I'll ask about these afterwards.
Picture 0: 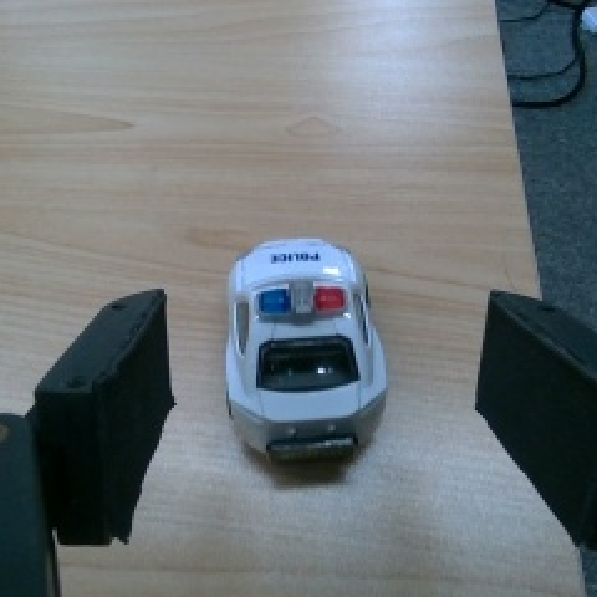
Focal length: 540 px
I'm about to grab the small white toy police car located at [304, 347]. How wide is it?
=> about 3.9 centimetres
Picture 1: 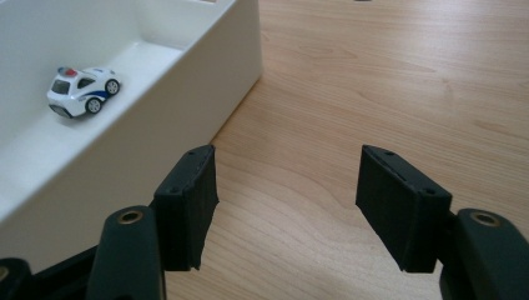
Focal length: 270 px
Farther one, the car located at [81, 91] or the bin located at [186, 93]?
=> the car
